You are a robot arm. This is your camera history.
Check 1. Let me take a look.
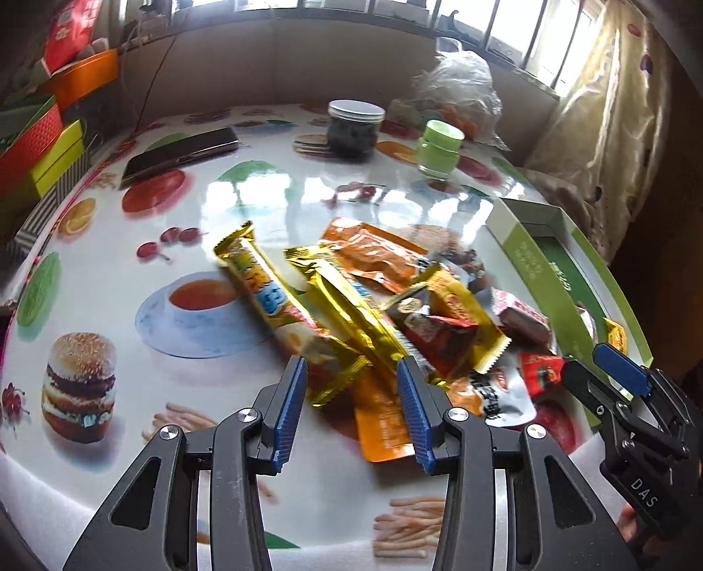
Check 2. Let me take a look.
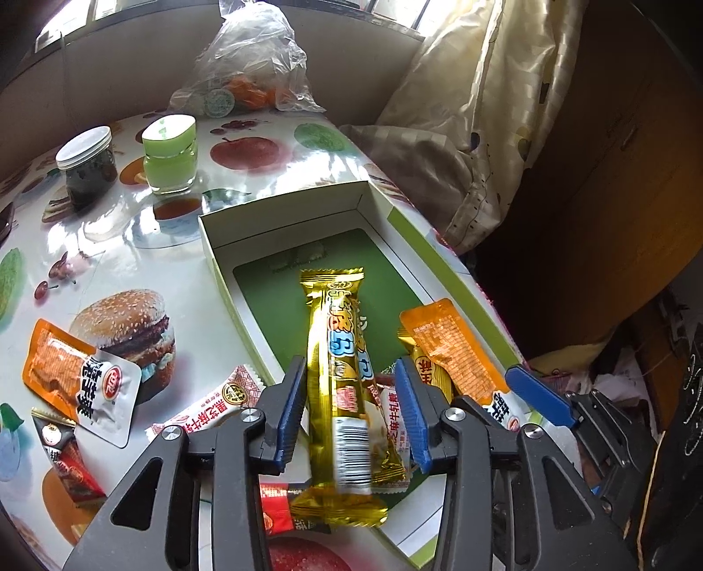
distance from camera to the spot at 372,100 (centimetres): 52.1
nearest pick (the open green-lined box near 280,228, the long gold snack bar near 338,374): long gold snack bar
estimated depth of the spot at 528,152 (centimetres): 42.4
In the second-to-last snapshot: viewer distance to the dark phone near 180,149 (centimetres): 26.3
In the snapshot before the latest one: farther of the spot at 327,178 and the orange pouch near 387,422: spot at 327,178
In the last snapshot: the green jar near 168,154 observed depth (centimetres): 16.8
